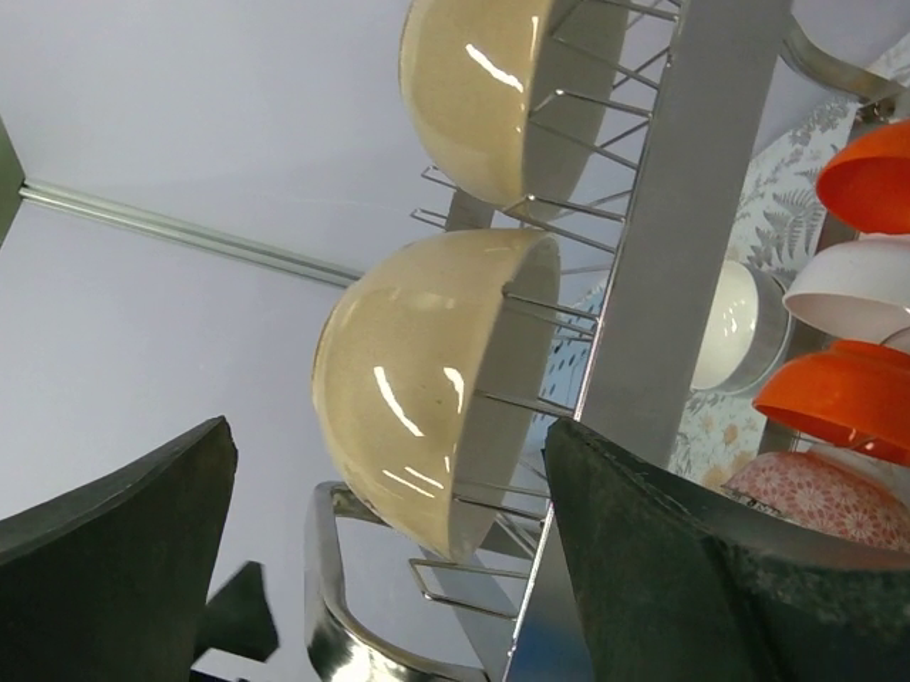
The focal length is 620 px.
Lateral offset, tool tip to the white bowl at x=882, y=284? Tell me briefly. -> Around 28.3 cm right.
distance from camera to the white bowl at x=882, y=284? Tell me briefly. -> The depth is 35.1 cm.
